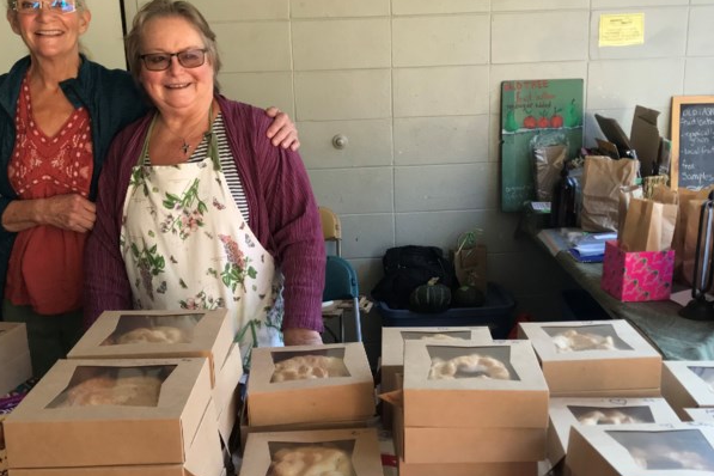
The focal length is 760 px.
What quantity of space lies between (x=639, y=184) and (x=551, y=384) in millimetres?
1767

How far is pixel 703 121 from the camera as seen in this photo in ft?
11.2

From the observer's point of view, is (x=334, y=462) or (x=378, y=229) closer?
(x=334, y=462)

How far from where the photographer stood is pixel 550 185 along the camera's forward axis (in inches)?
135

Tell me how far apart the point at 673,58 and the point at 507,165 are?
0.84m

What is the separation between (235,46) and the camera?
10.8 feet

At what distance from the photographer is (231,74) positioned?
10.9 feet

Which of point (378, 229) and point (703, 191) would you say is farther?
point (378, 229)

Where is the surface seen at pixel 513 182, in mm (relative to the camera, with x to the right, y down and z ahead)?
(701, -246, 3452)

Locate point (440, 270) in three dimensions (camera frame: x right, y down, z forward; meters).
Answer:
(0.37, 0.15, 3.38)

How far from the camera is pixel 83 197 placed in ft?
6.43

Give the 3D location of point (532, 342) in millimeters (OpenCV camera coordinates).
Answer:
(344, 205, 1486)

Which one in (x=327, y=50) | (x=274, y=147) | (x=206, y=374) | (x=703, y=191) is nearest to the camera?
(x=206, y=374)

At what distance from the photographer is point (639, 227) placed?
232 centimetres

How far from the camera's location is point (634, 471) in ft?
3.39

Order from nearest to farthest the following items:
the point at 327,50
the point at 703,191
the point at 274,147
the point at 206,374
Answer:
the point at 206,374 < the point at 274,147 < the point at 703,191 < the point at 327,50

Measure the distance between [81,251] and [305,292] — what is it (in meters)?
0.63

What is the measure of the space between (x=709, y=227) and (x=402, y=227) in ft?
5.13

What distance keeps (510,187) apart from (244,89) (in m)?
1.25

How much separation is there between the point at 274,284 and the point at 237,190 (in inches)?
10.4

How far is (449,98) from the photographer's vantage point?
3386mm

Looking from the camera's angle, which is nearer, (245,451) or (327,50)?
(245,451)

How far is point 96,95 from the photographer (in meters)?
2.00
